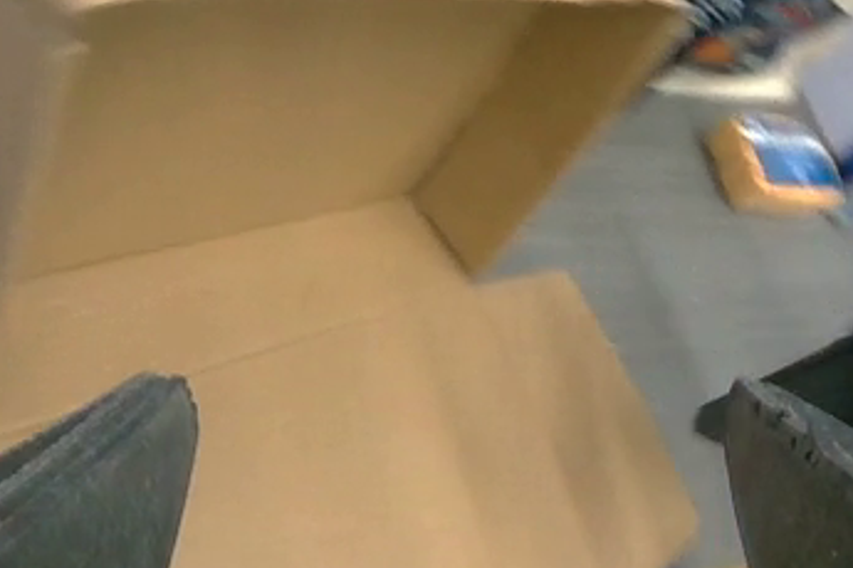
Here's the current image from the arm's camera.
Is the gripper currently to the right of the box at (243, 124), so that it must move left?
yes

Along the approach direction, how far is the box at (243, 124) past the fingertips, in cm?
approximately 19.9 cm

